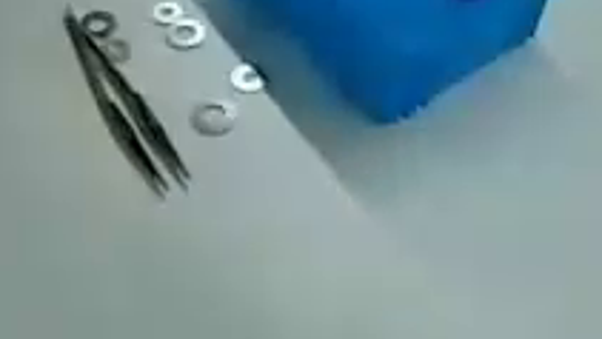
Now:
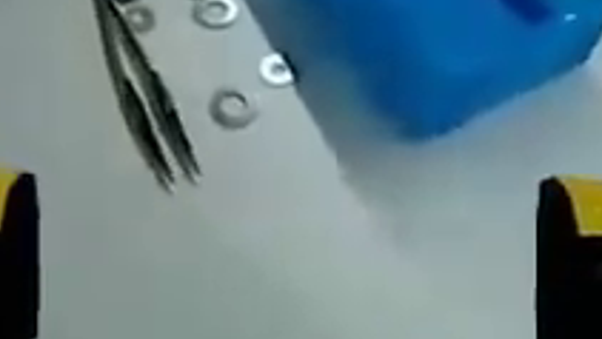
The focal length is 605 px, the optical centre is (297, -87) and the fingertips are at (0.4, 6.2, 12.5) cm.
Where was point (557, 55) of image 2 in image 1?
[505, 32]
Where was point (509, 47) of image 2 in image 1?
[458, 30]
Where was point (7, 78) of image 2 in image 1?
out of view
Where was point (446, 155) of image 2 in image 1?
[411, 135]
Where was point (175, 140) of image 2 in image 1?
[163, 151]
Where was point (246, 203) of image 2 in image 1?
[234, 201]
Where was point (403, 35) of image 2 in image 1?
[360, 33]
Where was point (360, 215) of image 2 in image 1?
[344, 201]
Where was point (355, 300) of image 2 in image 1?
[346, 276]
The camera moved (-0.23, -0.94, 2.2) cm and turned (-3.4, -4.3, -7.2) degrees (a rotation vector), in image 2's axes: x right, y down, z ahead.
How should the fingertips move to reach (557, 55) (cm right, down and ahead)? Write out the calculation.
Match in image 1: (505, 32)
Lens distortion: too large to triangulate
Estimated depth ≈ 22.5 cm
Right of the camera ≈ 10.6 cm
Down from the camera ≈ 5.8 cm
From the fingertips = (right, down, depth) - fingertips = (10.6, 5.8, 22.5) - (0.4, 6.2, 12.5) = (10.2, -0.4, 10.0) cm
Would closing now pinch that exact spot? no
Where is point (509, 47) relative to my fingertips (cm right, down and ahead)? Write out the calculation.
Match in image 1: (458, 30)
Lens distortion: too large to triangulate
Estimated depth ≈ 19.6 cm
Right of the camera ≈ 7.3 cm
Down from the camera ≈ 4.6 cm
From the fingertips = (right, down, depth) - fingertips = (7.3, 4.6, 19.6) - (0.4, 6.2, 12.5) = (6.9, -1.6, 7.1) cm
Would closing now pinch that exact spot? no
